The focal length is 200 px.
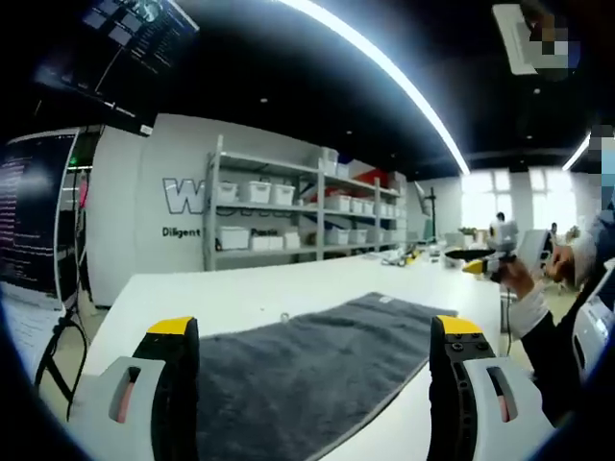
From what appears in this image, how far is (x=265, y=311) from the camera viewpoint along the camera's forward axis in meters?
0.550

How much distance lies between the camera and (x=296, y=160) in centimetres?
389.1

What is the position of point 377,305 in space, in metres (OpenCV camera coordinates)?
(0.207, 0.237, 0.584)

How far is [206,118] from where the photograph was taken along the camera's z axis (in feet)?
8.648

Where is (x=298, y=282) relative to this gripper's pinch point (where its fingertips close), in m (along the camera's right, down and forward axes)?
(-0.054, 0.185, 0.769)

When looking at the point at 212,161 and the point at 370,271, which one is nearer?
the point at 370,271

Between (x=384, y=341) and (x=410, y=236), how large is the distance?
5816mm

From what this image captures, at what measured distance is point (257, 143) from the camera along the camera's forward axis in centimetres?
331.1

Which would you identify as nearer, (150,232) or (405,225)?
(150,232)

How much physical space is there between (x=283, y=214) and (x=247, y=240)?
1.126 m

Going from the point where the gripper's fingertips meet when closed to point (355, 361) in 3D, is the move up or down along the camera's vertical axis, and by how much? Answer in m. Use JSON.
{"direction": "down", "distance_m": 0.185}

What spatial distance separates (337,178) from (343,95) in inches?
56.14

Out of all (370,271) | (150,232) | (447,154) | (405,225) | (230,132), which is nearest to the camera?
(370,271)

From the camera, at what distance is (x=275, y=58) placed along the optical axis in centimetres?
177.4

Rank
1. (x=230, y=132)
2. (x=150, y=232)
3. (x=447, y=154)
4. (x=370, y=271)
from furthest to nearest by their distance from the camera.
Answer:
1. (x=447, y=154)
2. (x=230, y=132)
3. (x=150, y=232)
4. (x=370, y=271)

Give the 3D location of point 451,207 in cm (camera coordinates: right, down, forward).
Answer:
(424.6, -67.3, 510.0)

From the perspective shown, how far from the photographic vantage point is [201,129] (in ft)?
8.524

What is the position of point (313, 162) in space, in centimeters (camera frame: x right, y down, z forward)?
(5.2, -128.6, 375.5)

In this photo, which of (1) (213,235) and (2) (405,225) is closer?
(1) (213,235)

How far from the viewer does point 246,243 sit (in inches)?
111.79

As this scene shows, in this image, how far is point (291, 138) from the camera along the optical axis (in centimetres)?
377.9

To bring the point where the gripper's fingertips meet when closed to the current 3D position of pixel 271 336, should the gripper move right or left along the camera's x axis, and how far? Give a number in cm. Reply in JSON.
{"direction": "left", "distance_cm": 8.4}

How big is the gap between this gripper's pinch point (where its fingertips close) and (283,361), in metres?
0.262

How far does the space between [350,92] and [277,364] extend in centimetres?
324.3

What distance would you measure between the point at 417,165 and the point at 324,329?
5877 mm

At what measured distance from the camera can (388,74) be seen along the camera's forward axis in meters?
1.590

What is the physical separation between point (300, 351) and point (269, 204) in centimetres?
247.2
